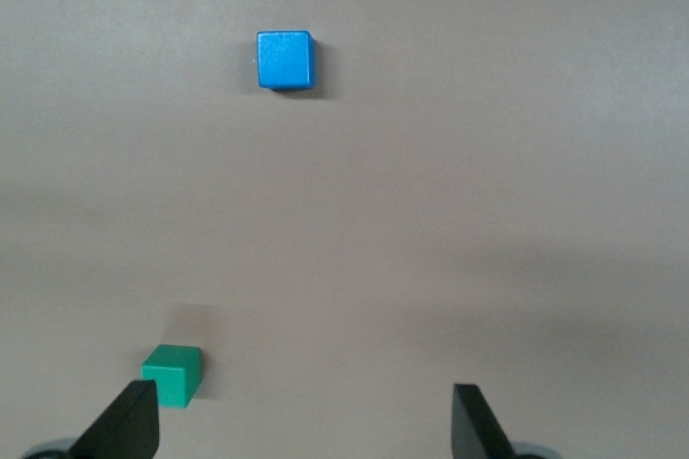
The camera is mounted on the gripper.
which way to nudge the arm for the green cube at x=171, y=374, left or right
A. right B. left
B
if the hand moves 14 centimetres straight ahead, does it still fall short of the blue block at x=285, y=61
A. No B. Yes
B
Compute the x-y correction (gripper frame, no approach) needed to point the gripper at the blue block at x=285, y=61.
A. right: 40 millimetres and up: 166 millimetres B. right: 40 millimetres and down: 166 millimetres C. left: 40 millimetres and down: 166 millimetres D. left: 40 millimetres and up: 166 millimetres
D
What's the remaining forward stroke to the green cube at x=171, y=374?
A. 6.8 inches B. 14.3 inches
B
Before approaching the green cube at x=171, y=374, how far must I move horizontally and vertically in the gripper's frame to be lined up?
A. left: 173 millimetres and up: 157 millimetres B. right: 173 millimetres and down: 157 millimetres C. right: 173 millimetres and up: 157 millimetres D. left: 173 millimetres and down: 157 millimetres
D
